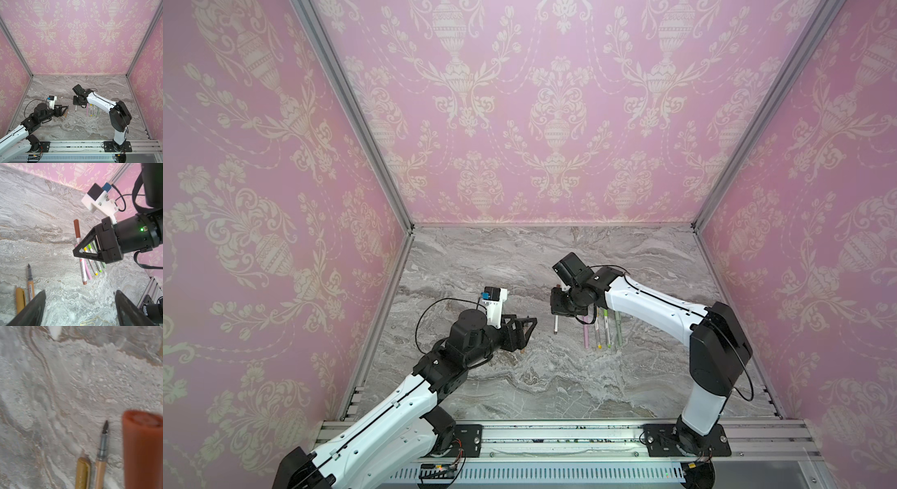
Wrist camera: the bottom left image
| the point at column 77, row 350 distance to camera | 22.9 centimeters |
| the point at column 146, row 387 z distance from camera | 17.8 centimeters |
| front-most of the point at column 98, row 408, the point at column 37, row 346 | The point at column 98, row 408 |
| measured depth of the point at column 57, row 404 | 25.5 centimeters |
| the point at column 82, row 453 camera distance | 23.6 centimeters |
